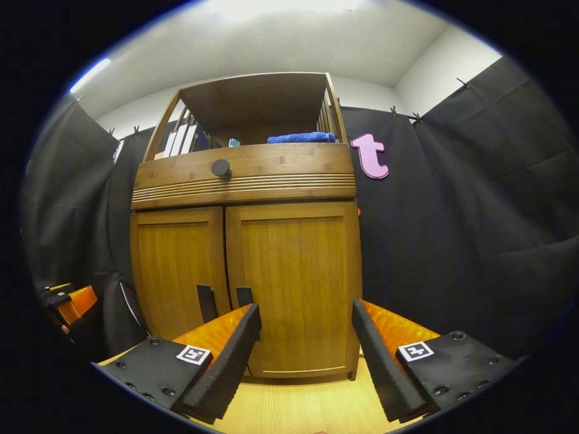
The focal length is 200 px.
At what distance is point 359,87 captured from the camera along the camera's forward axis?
1566 mm

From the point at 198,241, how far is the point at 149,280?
207mm

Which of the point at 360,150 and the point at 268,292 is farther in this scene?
the point at 360,150

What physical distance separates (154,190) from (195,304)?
0.341m

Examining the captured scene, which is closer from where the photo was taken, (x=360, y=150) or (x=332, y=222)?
(x=332, y=222)

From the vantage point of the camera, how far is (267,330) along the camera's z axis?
0.385 meters

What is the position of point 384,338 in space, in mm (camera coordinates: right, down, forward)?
(55, 83, 83)

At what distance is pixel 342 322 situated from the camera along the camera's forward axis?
380 mm

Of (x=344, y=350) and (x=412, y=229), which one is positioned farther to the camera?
(x=412, y=229)

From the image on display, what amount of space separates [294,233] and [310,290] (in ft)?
0.485

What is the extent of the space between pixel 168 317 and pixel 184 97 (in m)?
0.892

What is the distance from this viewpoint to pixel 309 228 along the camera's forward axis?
0.416 m

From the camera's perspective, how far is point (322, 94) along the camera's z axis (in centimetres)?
65.2

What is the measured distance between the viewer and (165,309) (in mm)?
383

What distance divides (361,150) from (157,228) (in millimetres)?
1122

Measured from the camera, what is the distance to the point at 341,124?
49.4 cm

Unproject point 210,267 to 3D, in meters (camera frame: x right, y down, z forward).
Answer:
(-0.182, 0.129, 0.400)

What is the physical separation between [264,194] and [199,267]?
0.798ft

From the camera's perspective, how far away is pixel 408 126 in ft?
3.369

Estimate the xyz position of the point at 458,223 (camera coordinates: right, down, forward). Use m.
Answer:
(0.895, 0.031, 0.737)

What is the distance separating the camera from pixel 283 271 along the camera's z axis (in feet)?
1.325
